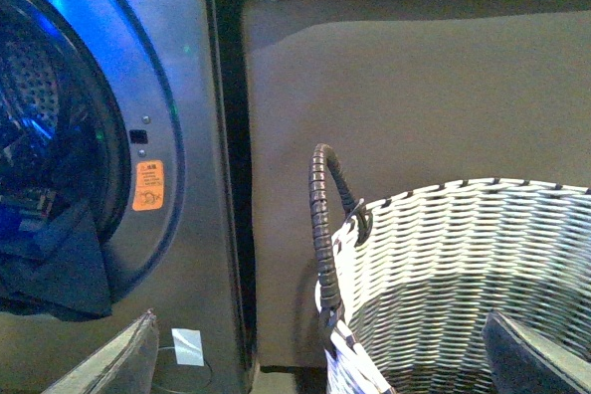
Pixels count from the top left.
**If the gripper moves 20 centimeters in the direction it points, is it still short of the woven basket at (459, 259), or not?**
Yes

**If the gripper moves 40 centimeters in the direction it points, is it still short of the washing machine at (195, 188), or not?**
No

**For the washing machine at (195, 188), what's the left/right correction for the gripper? (Unit: cm) Tell me briefly.**
Maybe 10.5 centimeters left.

**Is the woven basket at (459, 259) on the left or right of the gripper as seen in the photo? Tell me briefly.**
Right.

